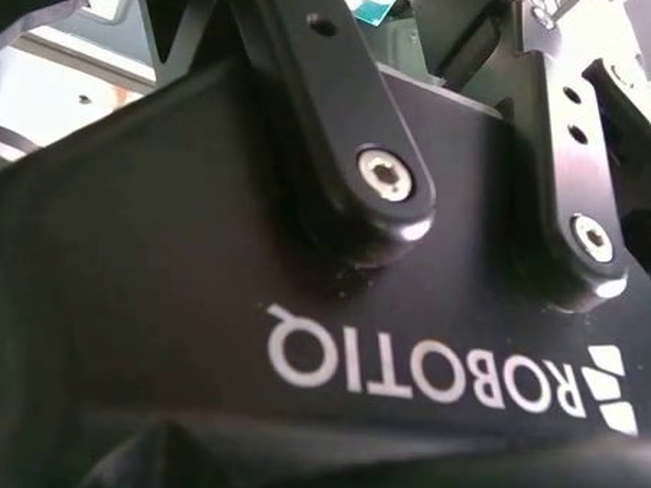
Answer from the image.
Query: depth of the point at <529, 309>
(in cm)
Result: 8.2 cm
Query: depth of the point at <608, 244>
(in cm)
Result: 8.6 cm
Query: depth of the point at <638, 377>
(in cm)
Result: 8.4 cm
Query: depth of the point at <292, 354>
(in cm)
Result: 6.5 cm
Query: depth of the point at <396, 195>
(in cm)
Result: 7.2 cm
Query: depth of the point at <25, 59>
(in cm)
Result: 45.5 cm
